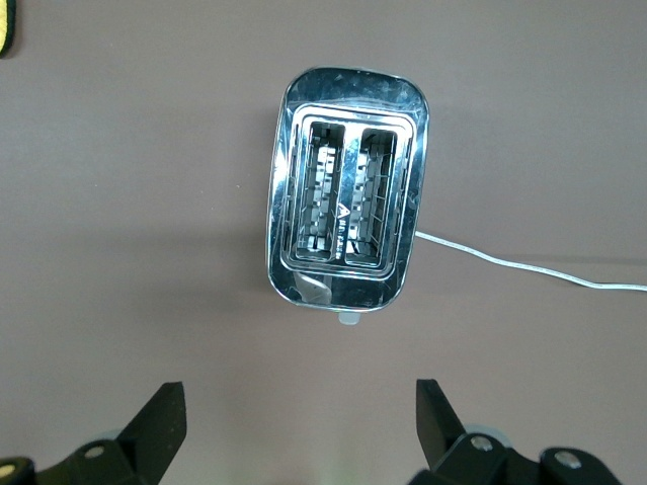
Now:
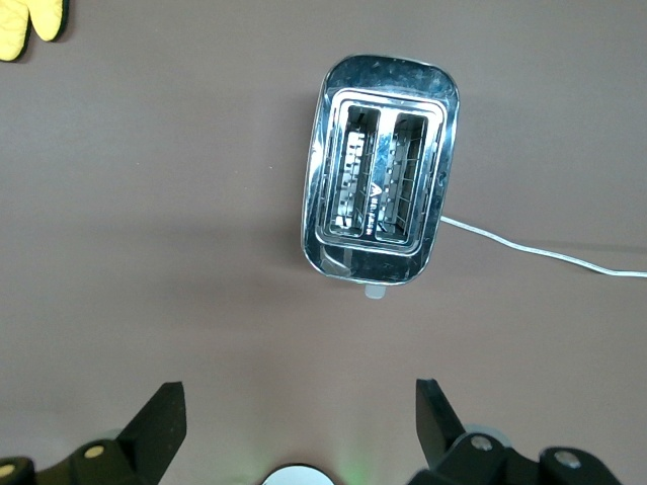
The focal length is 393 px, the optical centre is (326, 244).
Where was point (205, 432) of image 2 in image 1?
[177, 469]
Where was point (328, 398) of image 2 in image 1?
[308, 427]
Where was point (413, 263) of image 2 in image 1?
[387, 288]
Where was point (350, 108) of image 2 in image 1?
[313, 124]
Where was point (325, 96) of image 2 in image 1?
[286, 111]
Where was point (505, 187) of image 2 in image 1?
[484, 200]
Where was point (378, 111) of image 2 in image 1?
[343, 127]
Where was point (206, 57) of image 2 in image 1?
[165, 72]
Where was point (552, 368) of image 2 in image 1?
[540, 386]
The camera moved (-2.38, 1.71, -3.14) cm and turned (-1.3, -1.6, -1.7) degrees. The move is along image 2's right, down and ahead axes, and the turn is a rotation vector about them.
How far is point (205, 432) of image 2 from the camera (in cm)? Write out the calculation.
Match in image 1: (177, 469)
Lens distortion: small
Corrected for the turn = (177, 469) rotated by (1.3, 1.6, 1.7) degrees = (185, 451)
Parallax in x = 185 - 205 = -20 px
Pixels from centre = 185 - 326 = -141 px
Depth = (focal length * move right - pixels from centre * move ahead) / parallax = (393 * (-2.38) - (-141) * (-3.14)) / (-20) = (-935.34 - 442.74) / (-20) = -1378.08 / (-20) = 68.9 cm
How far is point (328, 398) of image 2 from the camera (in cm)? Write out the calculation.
Match in image 1: (308, 427)
Lens distortion: small
Corrected for the turn = (308, 427) rotated by (1.3, 1.6, 1.7) degrees = (314, 416)
Parallax in y = 416 - 398 = 18 px
Pixels from centre = 416 - 244 = 172 px
Depth = (focal length * move down - pixels from centre * move ahead) / parallax = (393 * 1.71 - 172 * (-3.14)) / 18 = (672.03 - (-540.08)) / 18 = 1212.11 / 18 = 67.3 cm
